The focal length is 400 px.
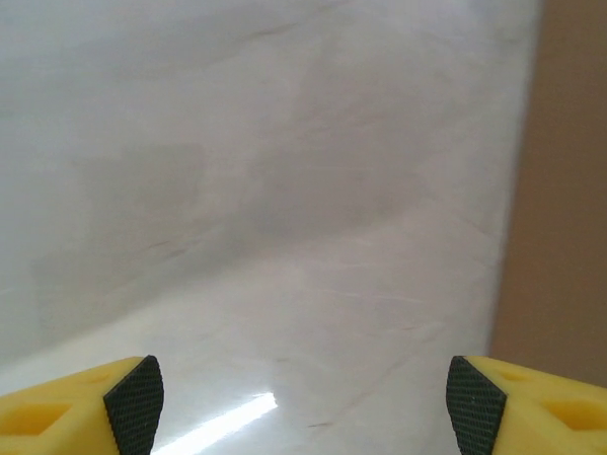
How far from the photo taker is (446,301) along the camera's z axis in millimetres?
151

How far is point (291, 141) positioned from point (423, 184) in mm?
51

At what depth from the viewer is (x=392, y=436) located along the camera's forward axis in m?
0.15

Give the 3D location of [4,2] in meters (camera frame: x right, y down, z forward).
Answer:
(-0.071, -0.053, 0.093)

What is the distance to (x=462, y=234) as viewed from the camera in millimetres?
150

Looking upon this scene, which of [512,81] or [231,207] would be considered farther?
[512,81]

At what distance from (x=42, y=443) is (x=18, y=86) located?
0.08 meters

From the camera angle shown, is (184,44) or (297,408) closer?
(184,44)

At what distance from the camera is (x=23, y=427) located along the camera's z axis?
0.07 m

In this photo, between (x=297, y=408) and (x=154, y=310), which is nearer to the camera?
(x=154, y=310)

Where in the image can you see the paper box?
(580, 185)

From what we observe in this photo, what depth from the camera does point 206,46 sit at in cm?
11.0

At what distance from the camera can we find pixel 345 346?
13.7cm

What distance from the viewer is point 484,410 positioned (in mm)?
76

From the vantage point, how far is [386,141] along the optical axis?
134mm

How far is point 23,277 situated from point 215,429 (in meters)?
0.07

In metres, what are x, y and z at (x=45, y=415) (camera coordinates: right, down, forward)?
(-0.046, 0.034, 0.070)

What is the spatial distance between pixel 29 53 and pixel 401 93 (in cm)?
10.7
